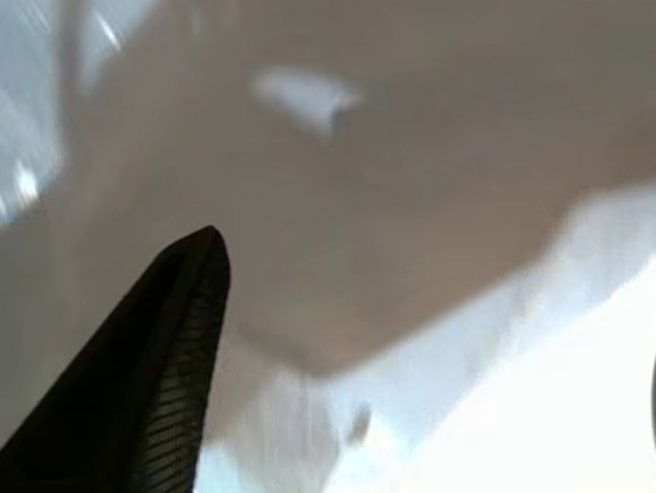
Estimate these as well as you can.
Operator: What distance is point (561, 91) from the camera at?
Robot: Approx. 27.8 cm.
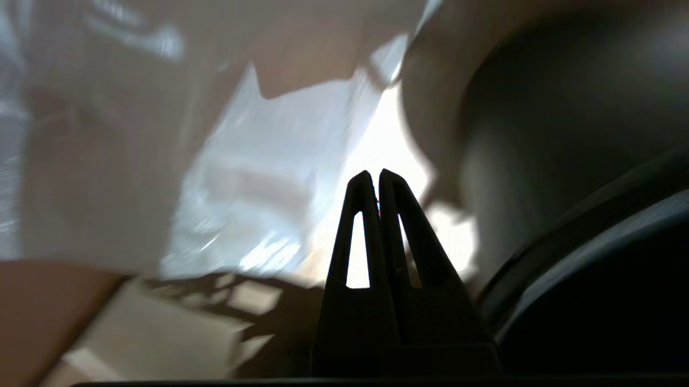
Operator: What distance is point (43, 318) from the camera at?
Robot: Approx. 43.4 cm.
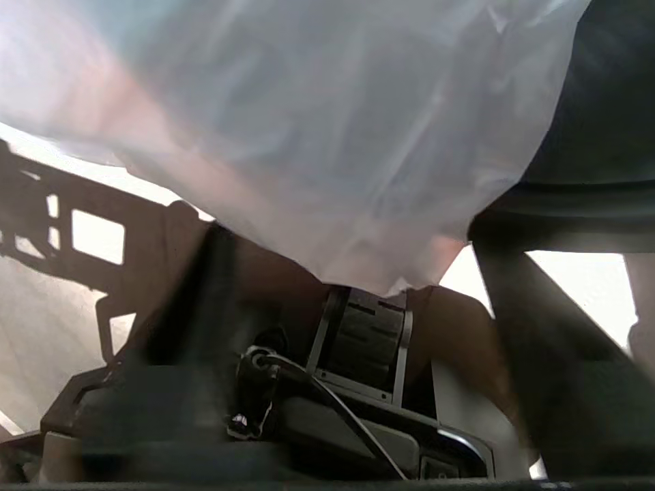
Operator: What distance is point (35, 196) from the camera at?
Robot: Approx. 48.8 cm.
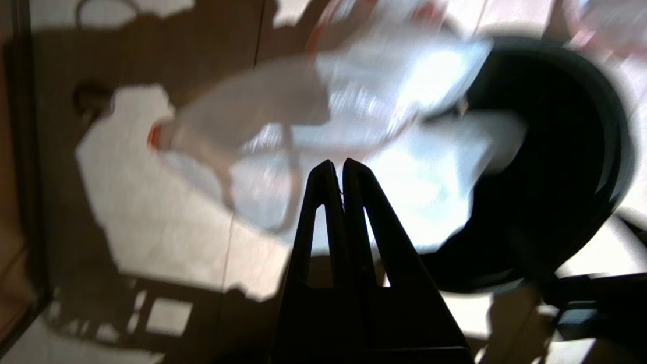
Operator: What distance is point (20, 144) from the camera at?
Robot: Approx. 51.7 cm.
